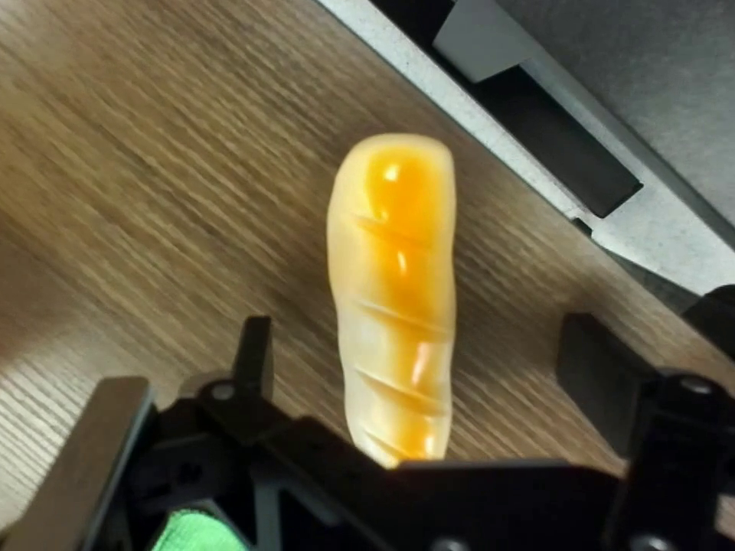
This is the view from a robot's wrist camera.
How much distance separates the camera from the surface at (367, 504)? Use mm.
78 millimetres
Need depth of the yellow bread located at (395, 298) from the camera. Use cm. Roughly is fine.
14 centimetres
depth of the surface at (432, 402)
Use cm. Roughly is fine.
15 centimetres
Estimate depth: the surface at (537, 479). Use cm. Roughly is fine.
9 centimetres
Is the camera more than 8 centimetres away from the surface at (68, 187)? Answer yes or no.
yes
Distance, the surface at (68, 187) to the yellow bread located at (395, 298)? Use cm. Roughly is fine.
10 centimetres
